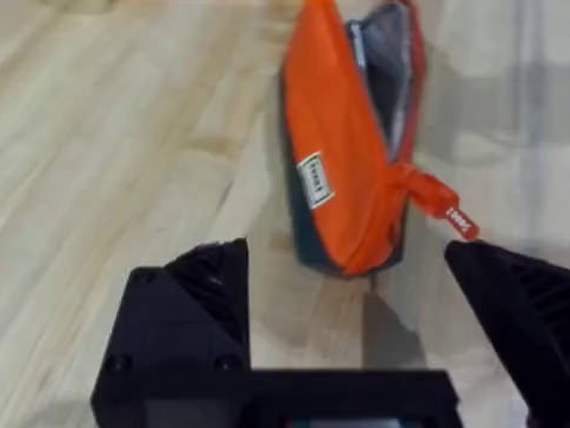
I'm checking: pixel <550, 197> further than 30 cm from the camera? -> Yes.
Point to the bag. -> <342, 142>
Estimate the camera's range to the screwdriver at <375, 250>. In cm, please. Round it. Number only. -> Not in view.
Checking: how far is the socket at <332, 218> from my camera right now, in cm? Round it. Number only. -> Not in view.
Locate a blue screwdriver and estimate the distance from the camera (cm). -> Not in the image.
